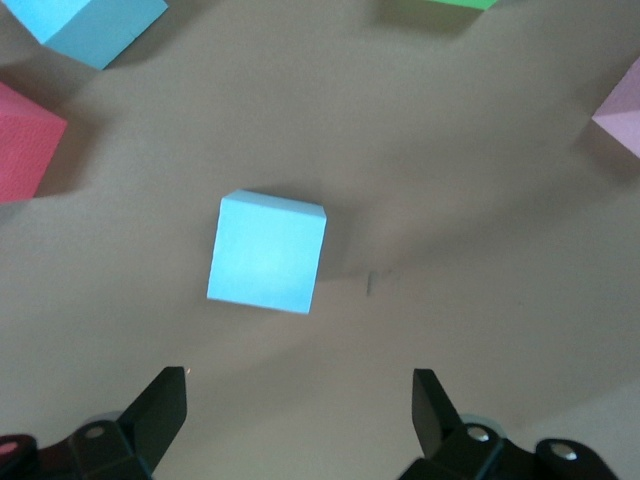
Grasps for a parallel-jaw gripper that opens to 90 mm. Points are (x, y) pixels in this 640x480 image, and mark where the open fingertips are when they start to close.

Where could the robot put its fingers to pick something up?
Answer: [[206, 234], [332, 257]]

